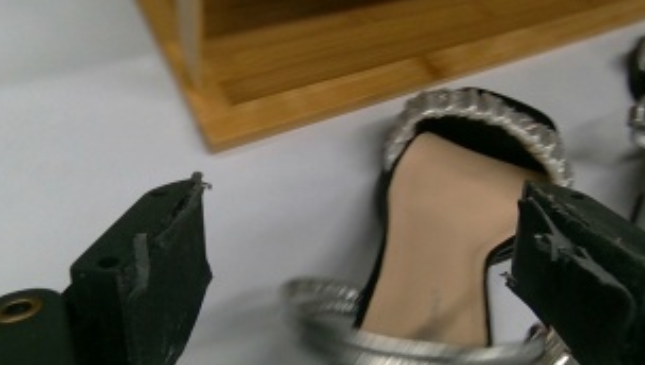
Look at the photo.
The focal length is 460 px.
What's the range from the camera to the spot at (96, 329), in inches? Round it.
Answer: 3 inches
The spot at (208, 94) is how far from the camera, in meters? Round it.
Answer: 0.25 meters
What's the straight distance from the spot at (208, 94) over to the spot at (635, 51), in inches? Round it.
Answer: 13 inches
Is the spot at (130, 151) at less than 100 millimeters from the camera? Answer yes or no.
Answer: no
